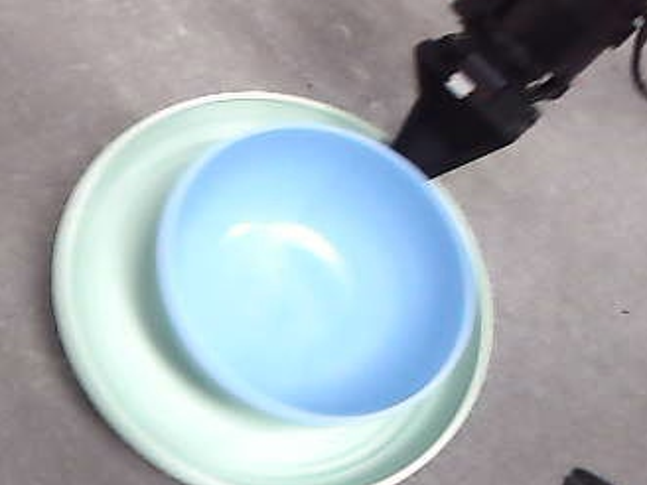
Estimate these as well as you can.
Q1. Taking point (34, 409) as the closer one, how much farther is point (582, 217)?
A1. ~17.3 cm.

Q2. Taking point (83, 353) as the closer one, how much farther is point (255, 64)?
A2. ~19.4 cm.

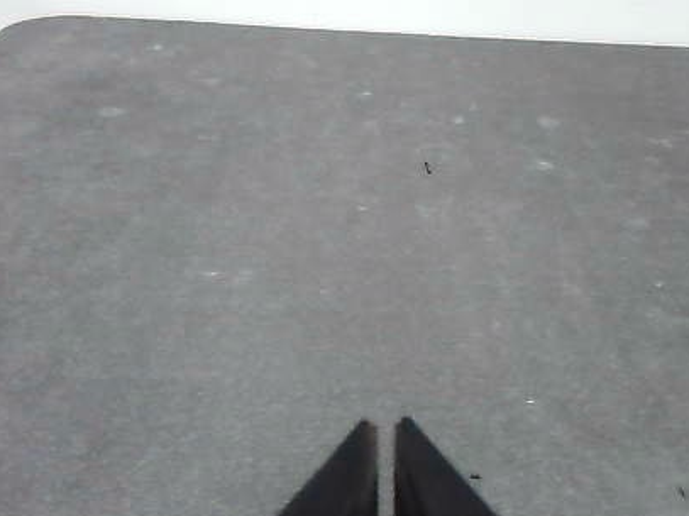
Q3. Taking point (615, 127) as the closer one, how much farther is point (413, 17)?
A3. ~15.5 cm.

Q4. Taking point (671, 444) as the closer one, how much farther is point (552, 70)?
A4. ~35.5 cm.

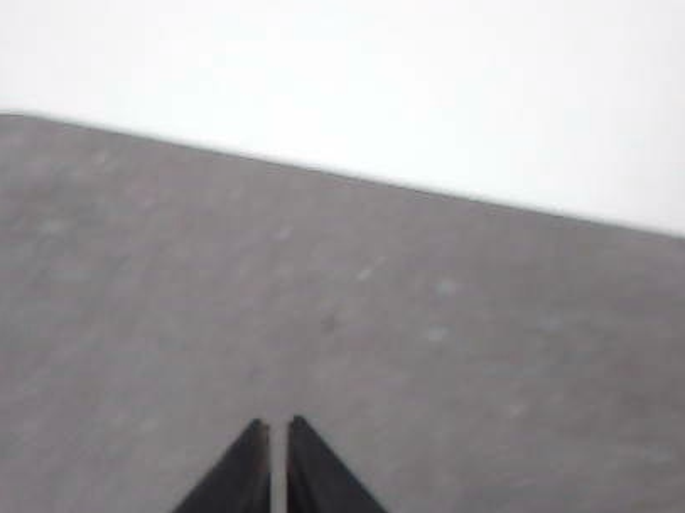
Q5. Taking point (189, 307) as the closer one, how much farther is point (591, 302)?
A5. ~13.6 cm.

Q6. Taking point (27, 424) as the closer one, how much farther is point (655, 221)?
A6. ~42.6 cm.

